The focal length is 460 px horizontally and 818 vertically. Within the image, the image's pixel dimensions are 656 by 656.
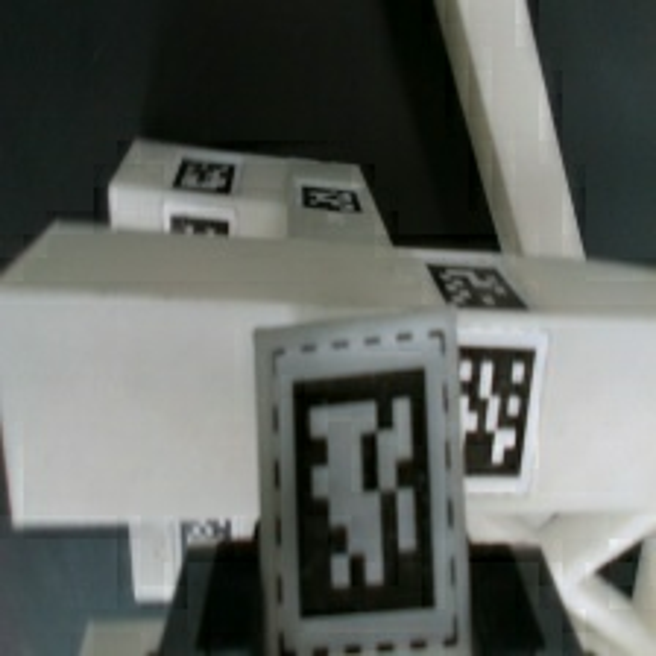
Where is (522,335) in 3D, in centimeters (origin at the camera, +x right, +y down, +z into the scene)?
(4.4, 0.2, 10.8)

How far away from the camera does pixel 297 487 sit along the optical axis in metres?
0.072

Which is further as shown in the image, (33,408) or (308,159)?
(308,159)

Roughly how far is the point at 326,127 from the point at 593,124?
0.374 ft

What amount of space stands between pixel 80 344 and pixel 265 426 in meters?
0.047

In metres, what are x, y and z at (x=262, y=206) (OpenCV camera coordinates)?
(-0.024, -0.023, 0.160)

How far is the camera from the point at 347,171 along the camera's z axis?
18.8cm

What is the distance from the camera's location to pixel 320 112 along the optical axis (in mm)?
189

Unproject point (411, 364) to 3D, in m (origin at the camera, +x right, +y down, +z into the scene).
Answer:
(0.012, 0.004, 0.072)

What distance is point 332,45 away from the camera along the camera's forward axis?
0.184 meters

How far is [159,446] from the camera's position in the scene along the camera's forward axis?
10.0 centimetres

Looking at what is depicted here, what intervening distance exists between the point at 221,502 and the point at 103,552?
15.0 centimetres

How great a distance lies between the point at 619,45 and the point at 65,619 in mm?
292

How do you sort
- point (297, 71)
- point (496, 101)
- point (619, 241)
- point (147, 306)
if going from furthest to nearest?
1. point (619, 241)
2. point (297, 71)
3. point (496, 101)
4. point (147, 306)

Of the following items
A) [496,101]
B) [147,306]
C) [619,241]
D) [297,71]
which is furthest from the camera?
[619,241]

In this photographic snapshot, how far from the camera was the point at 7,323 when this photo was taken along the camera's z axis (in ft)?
0.302

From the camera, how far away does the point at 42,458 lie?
0.098 metres

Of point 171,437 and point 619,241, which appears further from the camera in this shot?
point 619,241

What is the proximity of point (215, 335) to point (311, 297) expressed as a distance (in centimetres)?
2.1

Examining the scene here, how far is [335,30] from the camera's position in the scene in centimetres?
18.3

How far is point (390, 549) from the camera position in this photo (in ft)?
0.238

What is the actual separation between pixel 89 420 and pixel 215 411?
2.6cm

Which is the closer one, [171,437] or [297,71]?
[171,437]
